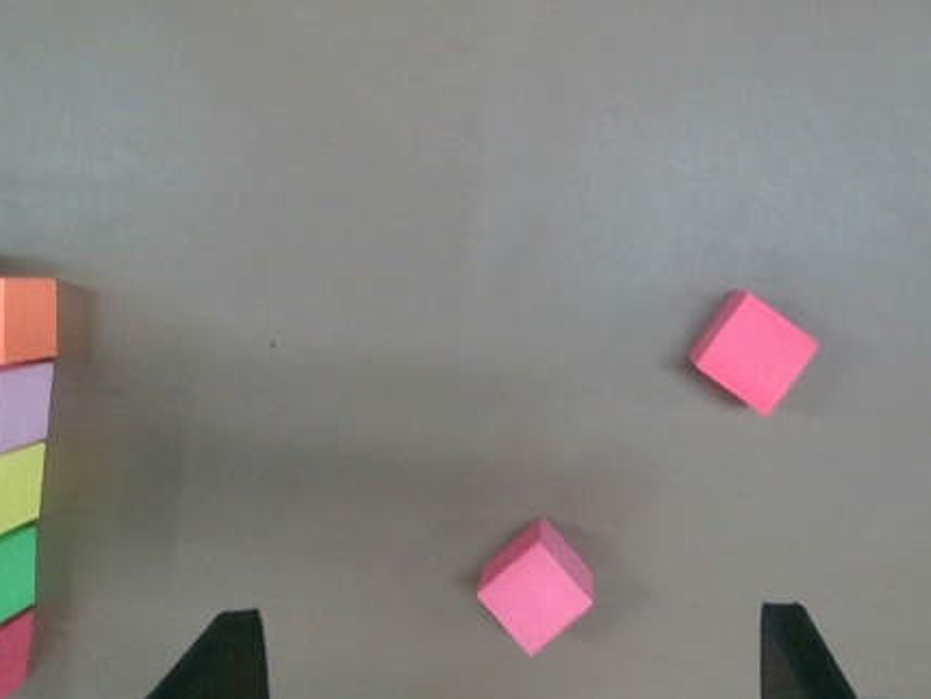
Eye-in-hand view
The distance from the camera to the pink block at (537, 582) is 581 millimeters.
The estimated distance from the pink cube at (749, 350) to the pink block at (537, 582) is 217 millimeters.
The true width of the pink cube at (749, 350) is 67 millimeters.
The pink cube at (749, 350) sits 567 millimeters from the camera.
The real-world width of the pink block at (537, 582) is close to 74 millimeters.
